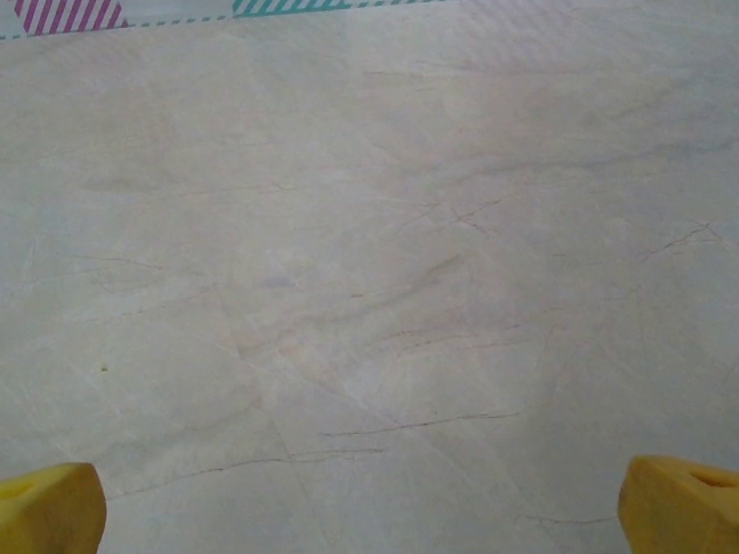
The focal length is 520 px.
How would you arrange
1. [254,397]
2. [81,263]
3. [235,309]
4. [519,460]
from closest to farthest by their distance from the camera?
[519,460], [254,397], [235,309], [81,263]

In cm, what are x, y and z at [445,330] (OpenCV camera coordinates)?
(2.8, 2.0, 19.3)

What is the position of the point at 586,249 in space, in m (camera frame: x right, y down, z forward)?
(0.088, -0.011, 0.214)

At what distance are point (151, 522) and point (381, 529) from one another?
7.0cm

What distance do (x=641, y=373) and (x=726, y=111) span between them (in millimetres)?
171

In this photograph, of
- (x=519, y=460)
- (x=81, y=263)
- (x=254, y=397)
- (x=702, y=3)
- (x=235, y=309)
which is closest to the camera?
(x=519, y=460)

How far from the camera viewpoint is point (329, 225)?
23.4cm

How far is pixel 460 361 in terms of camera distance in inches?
7.23

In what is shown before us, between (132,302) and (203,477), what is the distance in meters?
0.086

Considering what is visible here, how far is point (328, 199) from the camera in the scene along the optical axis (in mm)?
246

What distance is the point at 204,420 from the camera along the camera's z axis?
0.176 meters

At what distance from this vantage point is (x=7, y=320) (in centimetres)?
21.2

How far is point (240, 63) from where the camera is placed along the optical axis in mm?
342

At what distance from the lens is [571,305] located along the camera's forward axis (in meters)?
0.196

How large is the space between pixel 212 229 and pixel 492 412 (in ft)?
0.481

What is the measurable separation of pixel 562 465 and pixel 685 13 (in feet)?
1.043

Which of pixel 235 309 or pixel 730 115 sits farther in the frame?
pixel 730 115

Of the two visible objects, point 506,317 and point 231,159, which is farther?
point 231,159

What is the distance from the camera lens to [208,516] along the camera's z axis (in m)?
0.155

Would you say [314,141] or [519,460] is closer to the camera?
[519,460]

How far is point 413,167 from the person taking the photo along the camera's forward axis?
0.843 feet

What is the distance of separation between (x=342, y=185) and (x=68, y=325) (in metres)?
0.134

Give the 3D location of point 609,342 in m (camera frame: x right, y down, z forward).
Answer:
(0.084, 0.023, 0.184)
